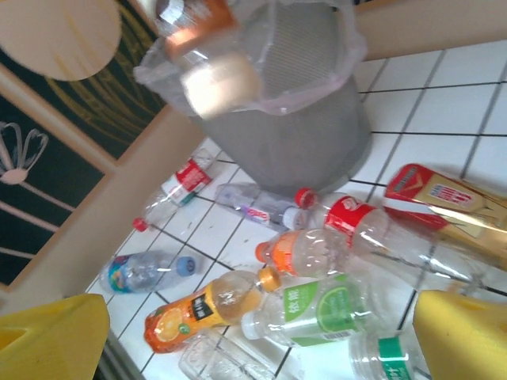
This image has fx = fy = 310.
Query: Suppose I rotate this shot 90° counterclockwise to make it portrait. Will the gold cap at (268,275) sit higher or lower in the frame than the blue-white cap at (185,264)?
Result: higher
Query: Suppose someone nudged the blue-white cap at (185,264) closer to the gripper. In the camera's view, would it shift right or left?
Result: right
